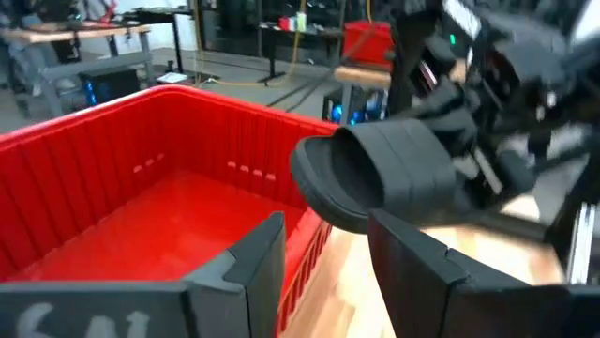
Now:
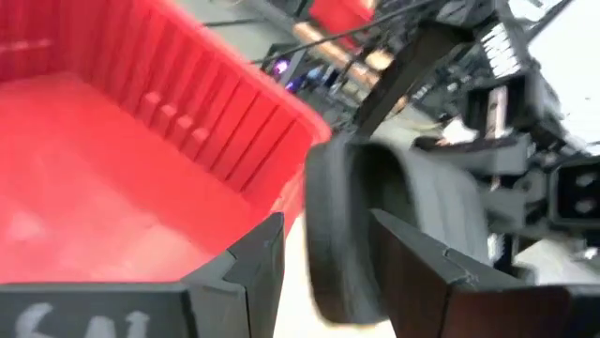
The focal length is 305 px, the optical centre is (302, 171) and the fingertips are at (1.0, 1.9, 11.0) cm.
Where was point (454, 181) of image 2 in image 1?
[400, 127]
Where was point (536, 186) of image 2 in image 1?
[474, 99]
